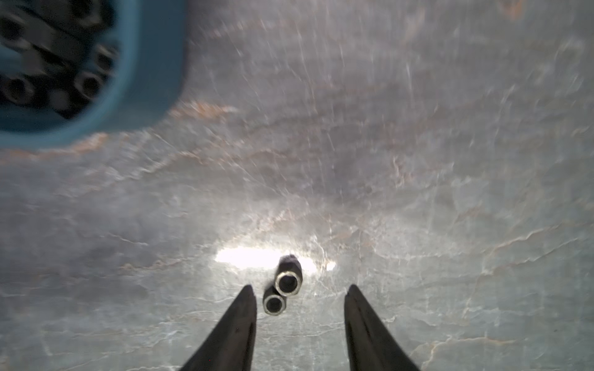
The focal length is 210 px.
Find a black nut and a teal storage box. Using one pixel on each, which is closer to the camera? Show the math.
Black nut: pixel (289, 275), depth: about 16.5 cm
Teal storage box: pixel (139, 93), depth: about 10.1 cm
Depths: 10.1 < 16.5
Closer: teal storage box
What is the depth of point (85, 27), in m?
0.13
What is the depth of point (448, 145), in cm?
16.6
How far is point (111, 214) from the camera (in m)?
0.16
